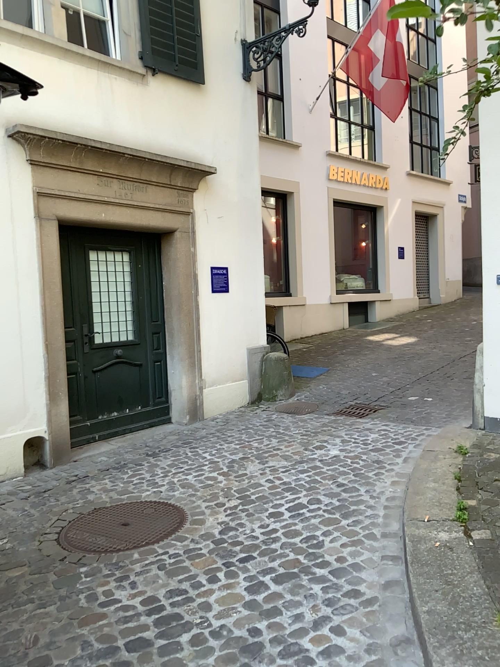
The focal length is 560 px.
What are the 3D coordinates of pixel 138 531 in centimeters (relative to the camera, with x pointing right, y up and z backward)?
(-63, -111, -310)

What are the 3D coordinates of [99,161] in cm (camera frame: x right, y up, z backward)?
(-129, 144, -471)

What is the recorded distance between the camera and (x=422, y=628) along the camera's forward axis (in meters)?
2.00

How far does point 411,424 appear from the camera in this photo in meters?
4.77

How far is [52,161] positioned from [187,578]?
11.0 ft

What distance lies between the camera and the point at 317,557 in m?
2.69

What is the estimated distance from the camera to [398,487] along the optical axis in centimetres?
344

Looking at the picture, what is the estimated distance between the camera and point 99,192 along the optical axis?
4715 mm

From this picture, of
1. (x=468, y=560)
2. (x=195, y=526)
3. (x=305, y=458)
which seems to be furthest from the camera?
(x=305, y=458)

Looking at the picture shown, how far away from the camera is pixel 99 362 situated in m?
4.92

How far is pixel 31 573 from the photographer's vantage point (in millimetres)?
2725

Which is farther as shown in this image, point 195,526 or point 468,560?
point 195,526

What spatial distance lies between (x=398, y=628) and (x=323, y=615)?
0.29 metres

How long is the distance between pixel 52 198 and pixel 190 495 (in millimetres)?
2571

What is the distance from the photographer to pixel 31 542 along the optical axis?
10.1ft

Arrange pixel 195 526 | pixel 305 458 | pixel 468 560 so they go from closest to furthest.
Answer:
pixel 468 560
pixel 195 526
pixel 305 458

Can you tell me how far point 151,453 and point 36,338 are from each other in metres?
1.30

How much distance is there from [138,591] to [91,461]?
2163 mm

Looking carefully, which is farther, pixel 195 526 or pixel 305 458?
pixel 305 458

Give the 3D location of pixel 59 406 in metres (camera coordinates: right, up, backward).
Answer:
(-1.54, -0.60, -4.48)

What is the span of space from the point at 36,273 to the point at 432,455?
3.22 m

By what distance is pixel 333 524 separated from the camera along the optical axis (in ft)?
9.97
